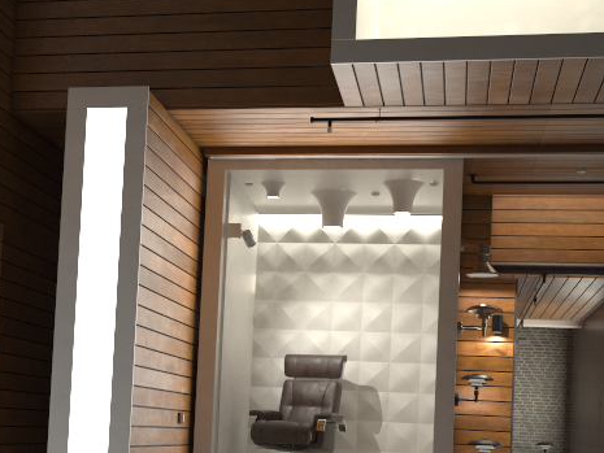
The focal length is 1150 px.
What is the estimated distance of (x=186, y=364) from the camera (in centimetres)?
891

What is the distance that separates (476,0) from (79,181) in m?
3.27

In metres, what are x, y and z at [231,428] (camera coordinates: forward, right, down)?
(9.85, -0.60, 1.75)

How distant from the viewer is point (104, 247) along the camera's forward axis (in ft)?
24.9

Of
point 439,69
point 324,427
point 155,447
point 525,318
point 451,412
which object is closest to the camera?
point 439,69

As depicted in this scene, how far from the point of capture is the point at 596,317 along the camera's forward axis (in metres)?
14.9

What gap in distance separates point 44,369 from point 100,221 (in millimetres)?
2005

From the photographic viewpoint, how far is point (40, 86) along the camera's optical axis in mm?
8375

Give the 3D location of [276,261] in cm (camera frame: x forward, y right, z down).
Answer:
(1093, -25, 33)

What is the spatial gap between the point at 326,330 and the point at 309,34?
136 inches

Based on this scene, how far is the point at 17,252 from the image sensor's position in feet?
27.9

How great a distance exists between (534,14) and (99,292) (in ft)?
12.4

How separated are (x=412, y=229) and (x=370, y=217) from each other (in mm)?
400

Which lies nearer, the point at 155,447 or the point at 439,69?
the point at 439,69

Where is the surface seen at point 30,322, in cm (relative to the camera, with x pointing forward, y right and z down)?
(876, -210, 73)

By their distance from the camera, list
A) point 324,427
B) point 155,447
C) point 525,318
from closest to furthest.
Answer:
point 155,447
point 324,427
point 525,318

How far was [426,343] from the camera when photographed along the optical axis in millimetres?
10606

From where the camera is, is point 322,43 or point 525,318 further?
point 525,318

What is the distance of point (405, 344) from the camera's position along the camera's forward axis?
10606mm

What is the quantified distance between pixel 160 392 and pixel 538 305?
7492 mm

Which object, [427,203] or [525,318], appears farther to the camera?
[525,318]

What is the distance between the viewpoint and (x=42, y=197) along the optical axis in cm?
902

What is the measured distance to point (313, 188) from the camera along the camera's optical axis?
10034 mm
